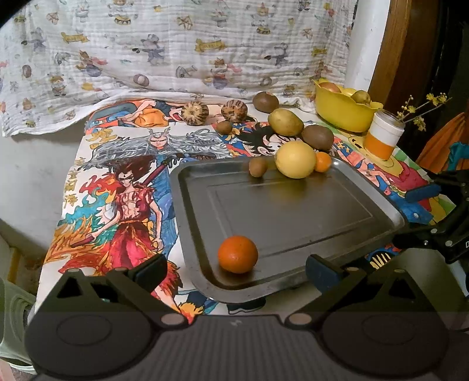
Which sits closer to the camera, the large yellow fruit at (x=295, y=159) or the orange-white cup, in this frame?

the large yellow fruit

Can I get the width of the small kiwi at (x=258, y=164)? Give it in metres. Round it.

around 0.03 m

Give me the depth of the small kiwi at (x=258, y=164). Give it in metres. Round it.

around 0.29 m

